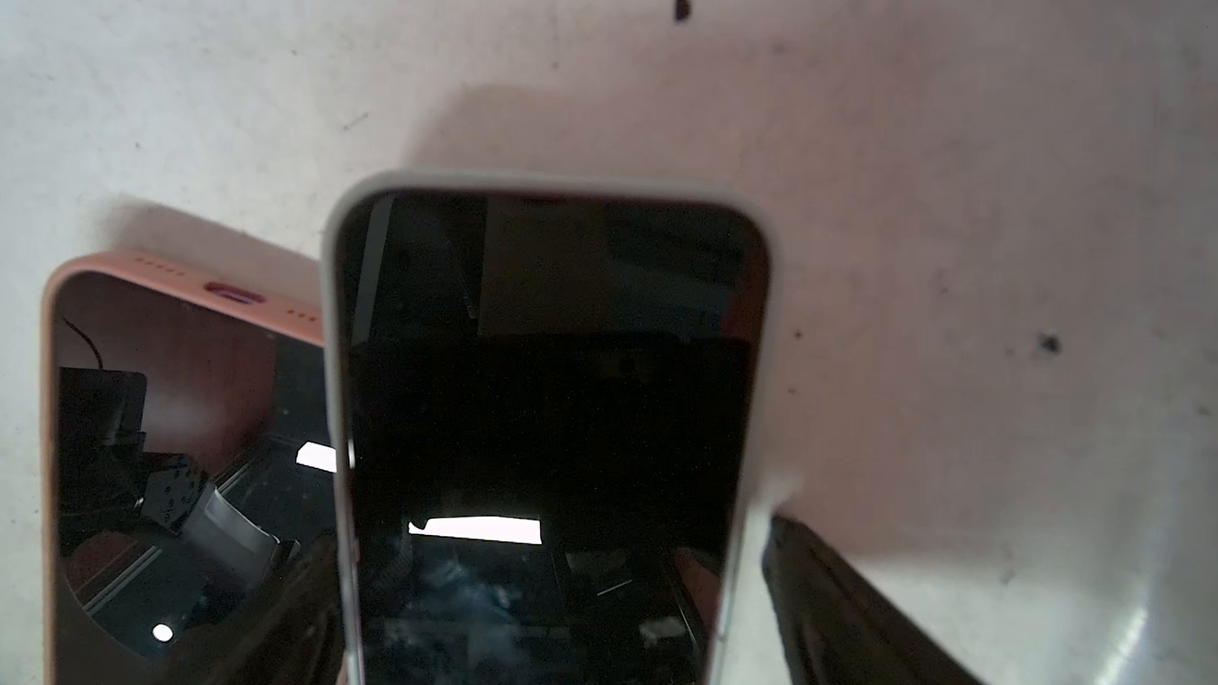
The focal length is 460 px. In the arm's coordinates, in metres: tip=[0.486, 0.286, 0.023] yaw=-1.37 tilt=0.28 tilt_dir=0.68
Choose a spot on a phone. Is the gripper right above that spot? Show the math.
Phone: at (168, 338)
Spot straight below the gripper: (562, 540)
Gap right in the picture ≈ -0.085 m
Gap up in the picture ≈ 0.041 m
Picture right, in the arm's axes = (cos(yaw), sin(yaw)) = (cos(-1.37), sin(-1.37)) = (0.199, -0.980)
Picture up, in the arm's axes = (-sin(yaw), cos(yaw)) = (0.980, 0.199)
Move = gap right * picture right + gap up * picture up = -0.085 * (0.199, -0.980) + 0.041 * (0.980, 0.199) = (0.023, 0.091) m
Goal = tip + move = (0.486, 0.286) + (0.023, 0.091) = (0.509, 0.377) m
Distance to move = sqrt(0.023^2 + 0.091^2) = 0.094 m
Lined up (within 0.02 m)? 0.094 >= 0.02, so no
